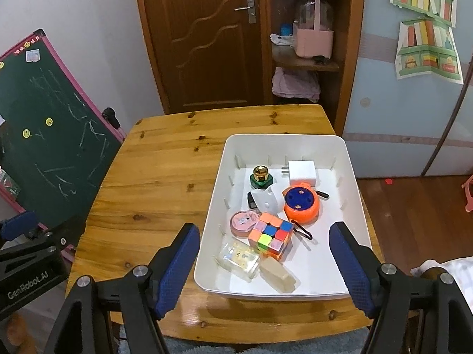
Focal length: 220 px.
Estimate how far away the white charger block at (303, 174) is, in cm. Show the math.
Real span ≈ 5.7 cm
Endpoints: (288, 174), (316, 174)
Apparent span = 316 - 288 = 28 px
Distance from the camera = focal length * real span / apparent span = 220 * 5.7 / 28 = 44.8 cm
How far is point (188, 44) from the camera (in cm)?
127.5
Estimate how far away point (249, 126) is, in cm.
61.7
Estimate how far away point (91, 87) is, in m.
0.791
